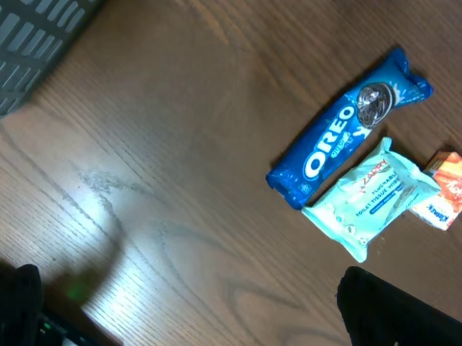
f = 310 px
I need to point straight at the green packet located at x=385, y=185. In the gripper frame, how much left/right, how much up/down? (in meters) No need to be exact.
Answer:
right 0.21, then down 0.08
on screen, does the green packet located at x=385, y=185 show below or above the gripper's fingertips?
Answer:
above
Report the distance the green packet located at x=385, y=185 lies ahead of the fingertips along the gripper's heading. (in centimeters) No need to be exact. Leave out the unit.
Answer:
21
